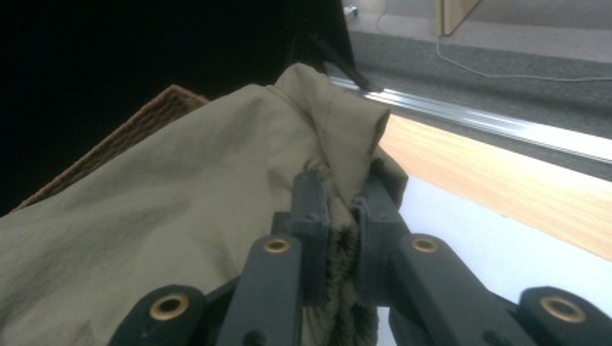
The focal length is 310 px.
If I'm looking through this camera, how far away is the garment located at (x=179, y=216)? Reply in plain English.
Answer:
The camera is separated from the garment located at (x=179, y=216) by 18 centimeters.
Distance of the point at (x=163, y=23) from the lens? Reply in plain English.
Answer:
From the viewpoint of this photo, the point at (x=163, y=23) is 108 centimeters away.
closest to cam between the point at (x=303, y=163) and the point at (x=592, y=273)? Reply in plain English.
Answer:
Out of the point at (x=303, y=163) and the point at (x=592, y=273), closest to the camera is the point at (x=303, y=163).
